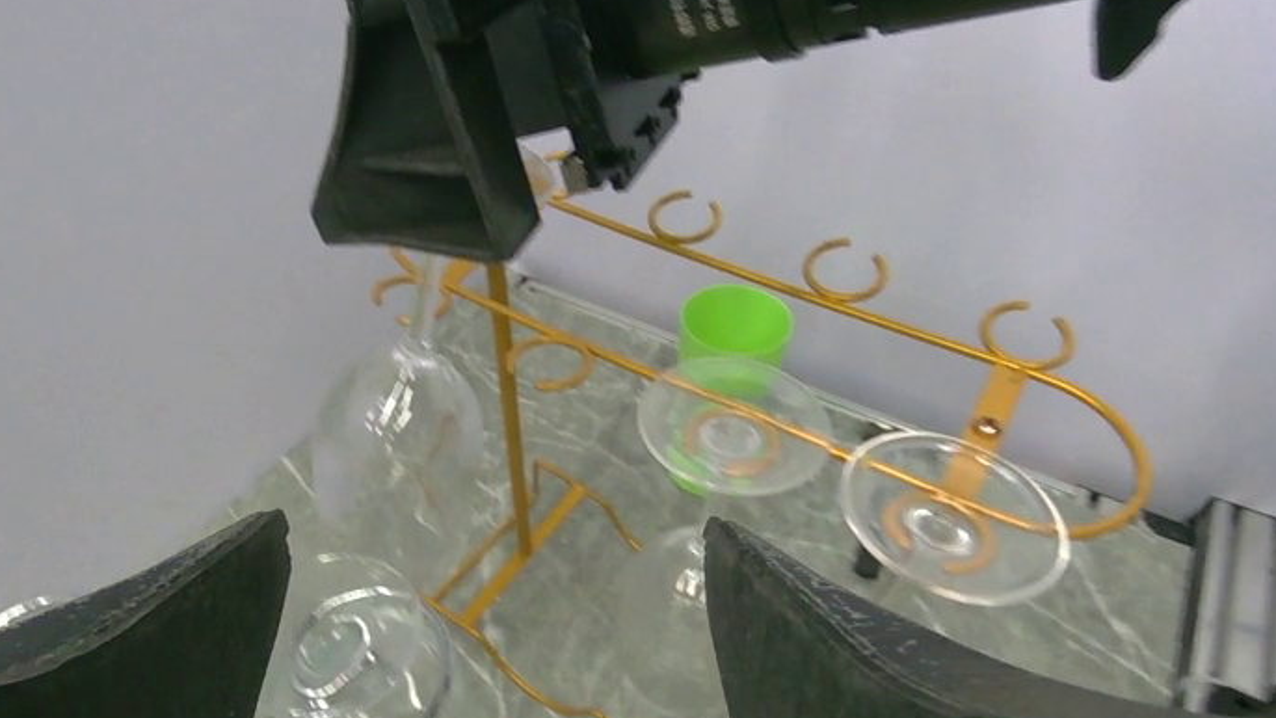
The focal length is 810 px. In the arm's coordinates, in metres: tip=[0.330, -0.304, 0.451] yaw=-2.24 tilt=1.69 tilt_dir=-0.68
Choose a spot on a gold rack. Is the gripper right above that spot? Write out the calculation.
Gold rack: at (1012, 372)
Where the gripper would land: below the image
Offset right in the image ≈ 0.192 m
Offset up in the image ≈ 0.149 m
Image right, in the arm's axes = (cos(yaw), sin(yaw)) = (cos(-2.24), sin(-2.24)) = (-0.620, -0.784)
Image up, in the arm's axes = (-sin(yaw), cos(yaw)) = (0.784, -0.620)
Move = offset right × image right + offset up × image up = 0.192 × (-0.620, -0.784) + 0.149 × (0.784, -0.620) = (-0.002, -0.243) m
New position = tip + move = (0.330, -0.304) + (-0.002, -0.243) = (0.328, -0.547) m
Length of the move = √((-0.002)² + (-0.243)²) = 0.243 m
Lined up (within 0.02 m)? 0.243 ≥ 0.02, so no
